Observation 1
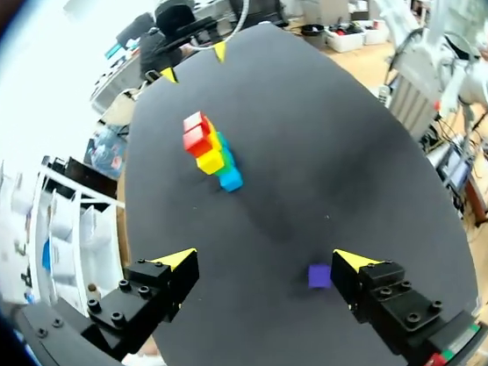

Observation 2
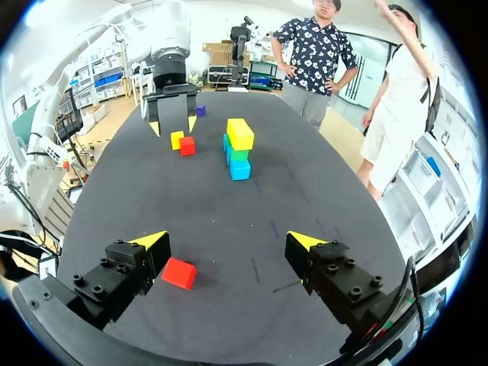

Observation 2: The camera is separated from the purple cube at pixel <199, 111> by 47.4 cm.
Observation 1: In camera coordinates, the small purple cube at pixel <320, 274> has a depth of 20.6 cm.
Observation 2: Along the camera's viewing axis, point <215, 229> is 22.6 cm out.
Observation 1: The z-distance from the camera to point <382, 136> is 26.1 cm.
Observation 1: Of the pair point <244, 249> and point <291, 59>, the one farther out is point <291, 59>.
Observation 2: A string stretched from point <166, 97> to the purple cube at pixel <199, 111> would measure 16.9 cm.
